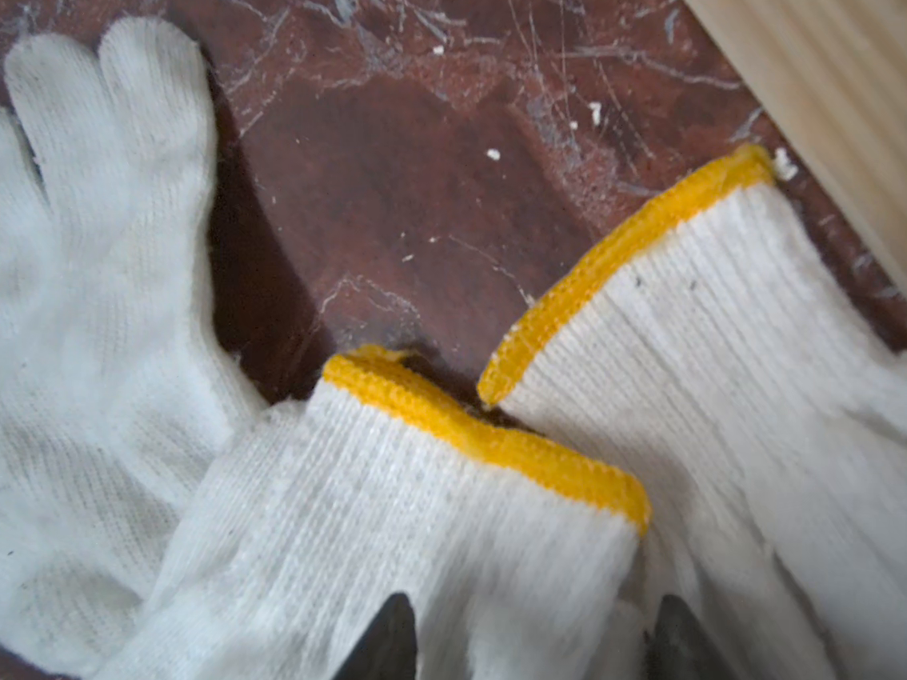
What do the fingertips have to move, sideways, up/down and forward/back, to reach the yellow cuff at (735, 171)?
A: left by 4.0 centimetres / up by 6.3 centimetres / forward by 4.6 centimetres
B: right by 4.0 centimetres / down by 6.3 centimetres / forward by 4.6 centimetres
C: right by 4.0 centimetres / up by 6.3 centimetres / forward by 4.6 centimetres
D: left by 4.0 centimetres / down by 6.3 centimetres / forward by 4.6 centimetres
C
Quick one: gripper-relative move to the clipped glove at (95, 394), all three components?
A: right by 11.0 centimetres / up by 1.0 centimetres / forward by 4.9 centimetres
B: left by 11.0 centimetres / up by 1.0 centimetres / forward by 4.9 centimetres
B
